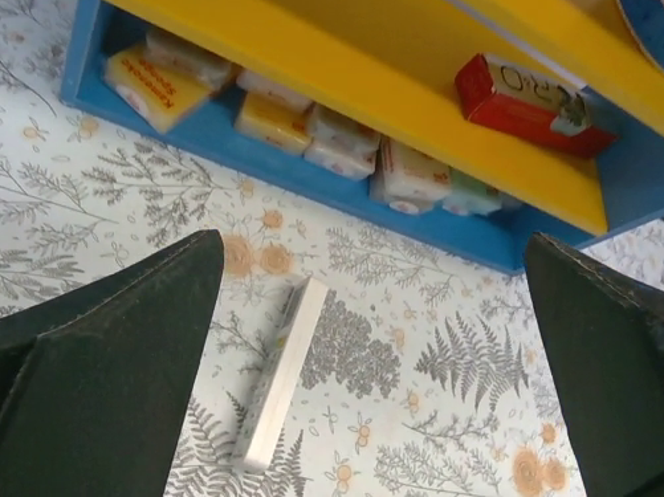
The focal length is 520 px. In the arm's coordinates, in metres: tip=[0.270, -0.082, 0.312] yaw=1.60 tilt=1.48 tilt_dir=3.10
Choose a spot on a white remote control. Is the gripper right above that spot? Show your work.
White remote control: pixel (271, 403)
Where the gripper would land: (126, 401)
Offset right in the picture ≈ 0.090 m
Offset up in the picture ≈ 0.003 m
Picture right, in the arm's axes = (cos(yaw), sin(yaw)) = (cos(1.60), sin(1.60)) = (-0.029, 1.000)
Picture up, in the arm's axes = (-sin(yaw), cos(yaw)) = (-1.000, -0.029)
Move = offset right × picture right + offset up × picture up = 0.090 × (-0.029, 1.000) + 0.003 × (-1.000, -0.029) = (-0.006, 0.090) m
Goal = tip + move = (0.270, -0.082) + (-0.006, 0.090) = (0.264, 0.008) m
Distance to move = √((-0.006)² + 0.090²) = 0.090 m
Lined up (within 0.02 m)? 0.090 ≥ 0.02, so no
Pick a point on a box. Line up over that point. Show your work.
Box: pixel (505, 98)
Where the gripper would land: (126, 401)
Offset right in the picture ≈ 0.207 m
Offset up in the picture ≈ 0.241 m
Picture right, in the arm's axes = (cos(yaw), sin(yaw)) = (cos(1.60), sin(1.60)) = (-0.029, 1.000)
Picture up, in the arm's axes = (-sin(yaw), cos(yaw)) = (-1.000, -0.029)
Move = offset right × picture right + offset up × picture up = 0.207 × (-0.029, 1.000) + 0.241 × (-1.000, -0.029) = (-0.247, 0.200) m
Goal = tip + move = (0.270, -0.082) + (-0.247, 0.200) = (0.023, 0.118) m
Distance to move = √((-0.247)² + 0.200²) = 0.318 m
Lined up to begin with (within 0.02 m)? 0.318 ≥ 0.02, so no
